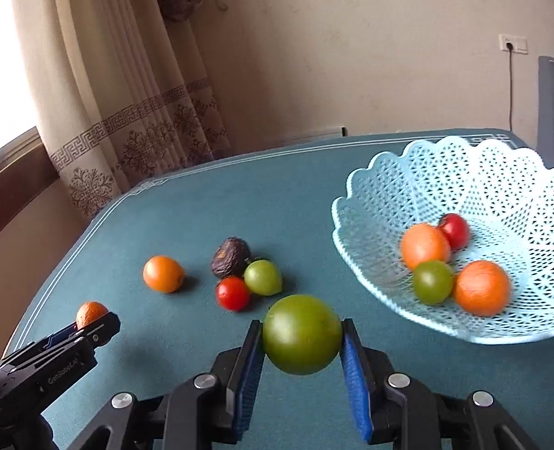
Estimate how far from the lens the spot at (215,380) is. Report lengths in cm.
About 7 cm from the camera.
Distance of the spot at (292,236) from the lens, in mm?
Maybe 279 mm.
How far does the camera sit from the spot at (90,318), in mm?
The spot at (90,318) sits about 188 mm away.
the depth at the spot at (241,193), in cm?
Depth: 39 cm.
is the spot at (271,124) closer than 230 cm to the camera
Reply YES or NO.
YES
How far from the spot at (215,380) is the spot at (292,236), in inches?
About 8 in.
